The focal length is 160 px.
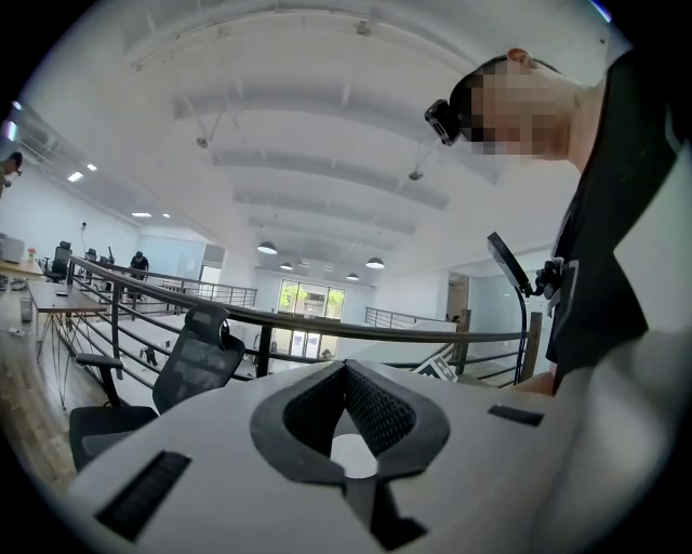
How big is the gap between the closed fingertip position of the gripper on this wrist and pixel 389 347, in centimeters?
285.2

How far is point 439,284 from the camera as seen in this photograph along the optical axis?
4135 mm

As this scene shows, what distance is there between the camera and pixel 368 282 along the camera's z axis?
765.7 cm

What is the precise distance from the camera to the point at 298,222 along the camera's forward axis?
216.84 inches

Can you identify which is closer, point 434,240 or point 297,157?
point 297,157

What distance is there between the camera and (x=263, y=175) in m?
3.409

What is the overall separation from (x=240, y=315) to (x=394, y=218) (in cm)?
477.9

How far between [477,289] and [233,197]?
8.046 metres

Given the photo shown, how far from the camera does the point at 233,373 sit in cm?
51.2

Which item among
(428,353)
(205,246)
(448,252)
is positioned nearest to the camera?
(428,353)

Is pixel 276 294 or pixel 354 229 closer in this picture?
pixel 354 229

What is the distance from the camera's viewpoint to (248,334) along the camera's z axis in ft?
24.746

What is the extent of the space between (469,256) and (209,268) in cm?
747.3

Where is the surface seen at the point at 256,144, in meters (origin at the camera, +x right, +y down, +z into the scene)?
(-1.803, -2.668, 2.475)

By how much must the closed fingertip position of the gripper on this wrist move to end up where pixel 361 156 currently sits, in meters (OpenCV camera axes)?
(0.271, -2.399, 2.610)

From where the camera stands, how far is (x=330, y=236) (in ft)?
19.563

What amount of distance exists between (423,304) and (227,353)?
4.887 m

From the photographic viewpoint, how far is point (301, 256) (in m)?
7.549

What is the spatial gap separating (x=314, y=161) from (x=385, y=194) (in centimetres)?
182.0

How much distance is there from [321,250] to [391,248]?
10.169 ft

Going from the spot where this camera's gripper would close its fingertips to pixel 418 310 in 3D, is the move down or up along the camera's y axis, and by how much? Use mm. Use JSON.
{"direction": "down", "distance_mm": 930}

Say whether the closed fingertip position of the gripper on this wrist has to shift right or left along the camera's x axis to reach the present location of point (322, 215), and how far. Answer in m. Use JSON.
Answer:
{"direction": "left", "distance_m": 0.773}

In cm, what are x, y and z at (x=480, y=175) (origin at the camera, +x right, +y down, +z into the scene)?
(234.2, -179.5, 211.5)

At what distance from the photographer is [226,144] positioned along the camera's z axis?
235.1 cm

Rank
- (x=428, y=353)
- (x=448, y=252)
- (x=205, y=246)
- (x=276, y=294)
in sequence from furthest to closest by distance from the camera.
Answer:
(x=276, y=294), (x=205, y=246), (x=448, y=252), (x=428, y=353)

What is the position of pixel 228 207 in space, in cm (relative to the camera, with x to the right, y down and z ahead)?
(-356.3, -213.0, 406.3)
